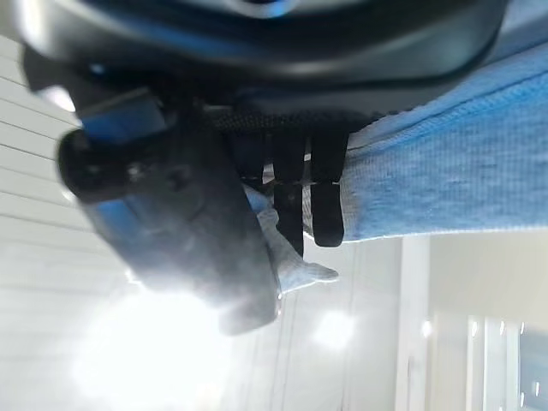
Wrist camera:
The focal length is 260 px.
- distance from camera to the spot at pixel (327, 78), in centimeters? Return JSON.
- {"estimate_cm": 5.3}
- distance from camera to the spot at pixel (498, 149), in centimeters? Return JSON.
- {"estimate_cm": 7.1}
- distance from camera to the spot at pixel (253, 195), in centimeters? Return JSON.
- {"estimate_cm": 8.5}
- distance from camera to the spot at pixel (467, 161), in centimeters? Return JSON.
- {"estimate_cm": 7.6}
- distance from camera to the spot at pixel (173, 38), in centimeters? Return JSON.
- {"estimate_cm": 4.5}
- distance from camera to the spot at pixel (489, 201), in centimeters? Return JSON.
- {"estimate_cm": 7.8}
